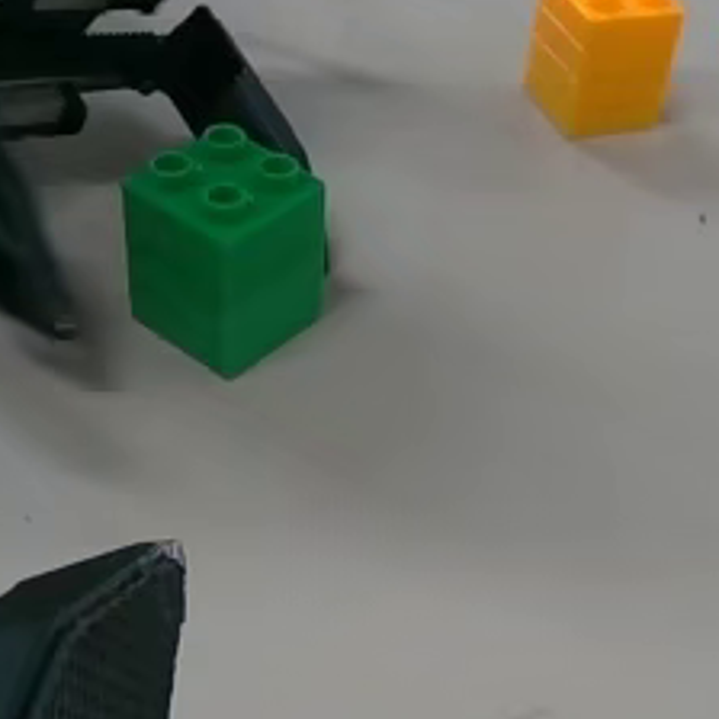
### How wide must the gripper open to fit around the green cube? Report lengths in centimeters.
4.2 centimeters

### Depth estimate for the green cube, please. Report lengths in centimeters.
25.9 centimeters

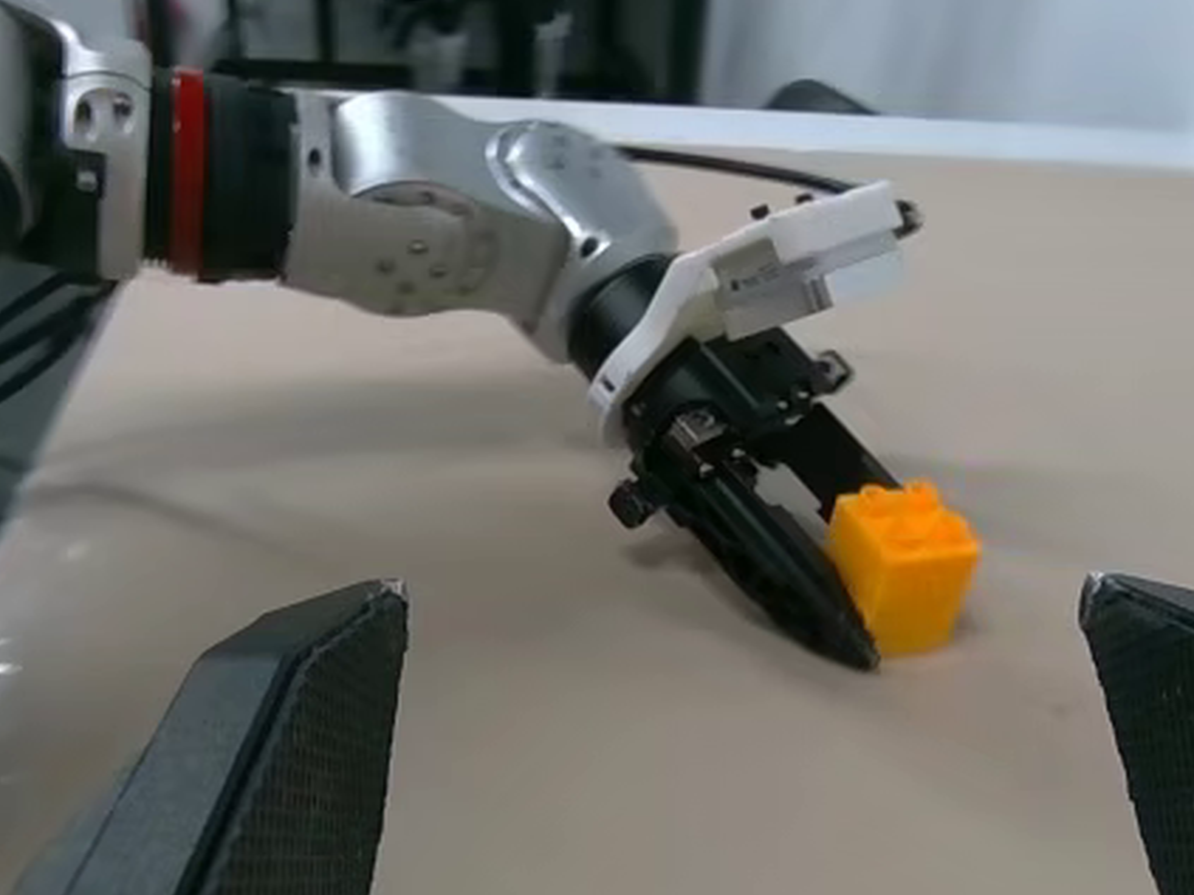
### How wide must the gripper open to fit around the yellow-orange cube? Report lengths in centimeters.
3.9 centimeters

### Depth estimate for the yellow-orange cube, please. Report lengths in centimeters.
32.4 centimeters

